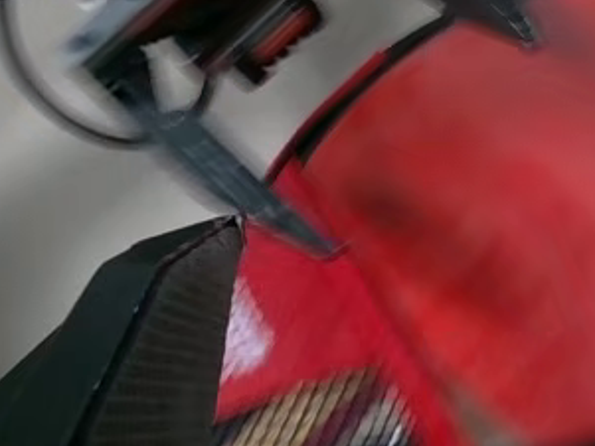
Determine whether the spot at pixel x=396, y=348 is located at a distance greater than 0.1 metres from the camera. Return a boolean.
true
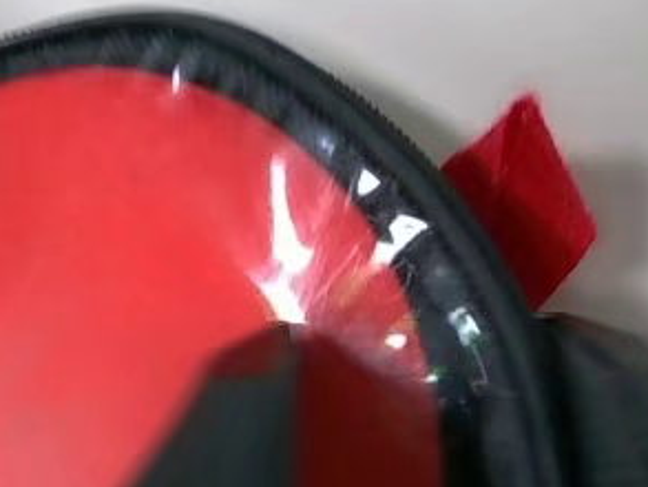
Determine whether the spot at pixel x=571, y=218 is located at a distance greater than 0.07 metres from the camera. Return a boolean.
true
